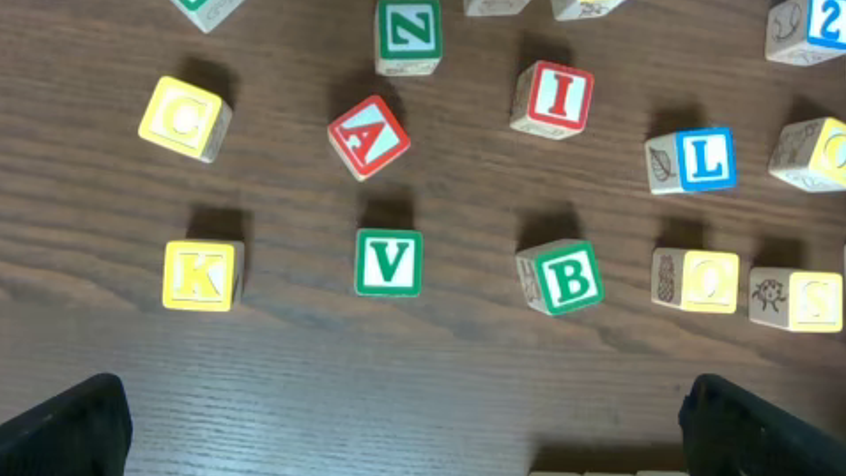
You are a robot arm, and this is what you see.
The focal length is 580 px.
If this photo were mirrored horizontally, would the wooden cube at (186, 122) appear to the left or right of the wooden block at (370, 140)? Right.
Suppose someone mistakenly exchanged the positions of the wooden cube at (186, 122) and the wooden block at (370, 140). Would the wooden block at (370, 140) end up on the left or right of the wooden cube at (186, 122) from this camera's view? Left.
